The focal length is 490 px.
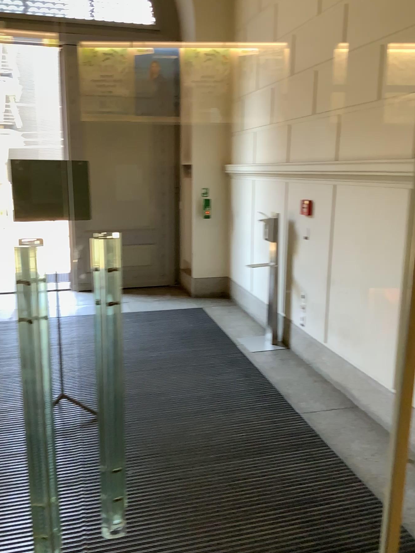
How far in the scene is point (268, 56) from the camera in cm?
486

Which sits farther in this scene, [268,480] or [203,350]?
[203,350]

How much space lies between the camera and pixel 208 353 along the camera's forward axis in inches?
189

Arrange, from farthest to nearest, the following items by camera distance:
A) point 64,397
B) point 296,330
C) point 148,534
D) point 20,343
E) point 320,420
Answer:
point 296,330, point 64,397, point 320,420, point 148,534, point 20,343

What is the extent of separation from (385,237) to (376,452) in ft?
4.52

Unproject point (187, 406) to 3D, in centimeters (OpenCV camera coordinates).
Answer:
(-15, 98, 374)

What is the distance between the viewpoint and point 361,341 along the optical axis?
3587 mm

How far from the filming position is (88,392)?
3893 mm

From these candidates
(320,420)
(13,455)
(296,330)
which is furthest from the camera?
(296,330)

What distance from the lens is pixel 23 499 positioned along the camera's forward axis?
2.72 m

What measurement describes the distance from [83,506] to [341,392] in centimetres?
214

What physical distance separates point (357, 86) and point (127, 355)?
302 cm

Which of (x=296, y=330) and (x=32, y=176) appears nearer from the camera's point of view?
(x=32, y=176)

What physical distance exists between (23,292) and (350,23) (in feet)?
10.3

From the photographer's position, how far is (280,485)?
111 inches

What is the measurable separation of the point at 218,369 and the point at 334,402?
1.08 meters

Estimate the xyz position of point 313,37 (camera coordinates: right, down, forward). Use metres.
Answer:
(0.87, -1.97, 4.03)

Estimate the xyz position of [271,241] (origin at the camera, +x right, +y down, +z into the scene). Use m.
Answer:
(0.64, -0.35, 4.92)

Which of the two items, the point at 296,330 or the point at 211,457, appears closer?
the point at 211,457

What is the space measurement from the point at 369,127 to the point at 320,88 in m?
0.80

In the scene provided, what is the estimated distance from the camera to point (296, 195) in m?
4.45

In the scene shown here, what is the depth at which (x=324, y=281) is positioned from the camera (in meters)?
4.07

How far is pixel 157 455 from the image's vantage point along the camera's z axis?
10.2 feet
